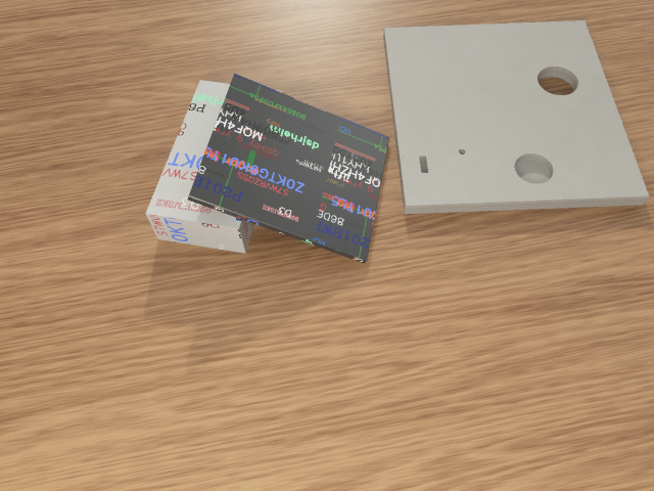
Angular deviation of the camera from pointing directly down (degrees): 31
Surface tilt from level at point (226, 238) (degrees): 90
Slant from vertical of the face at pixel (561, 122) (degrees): 90
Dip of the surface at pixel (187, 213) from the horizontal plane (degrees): 0
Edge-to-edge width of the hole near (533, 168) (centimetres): 2.7
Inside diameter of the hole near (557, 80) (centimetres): 3.1
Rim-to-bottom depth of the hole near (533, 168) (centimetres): 0.7
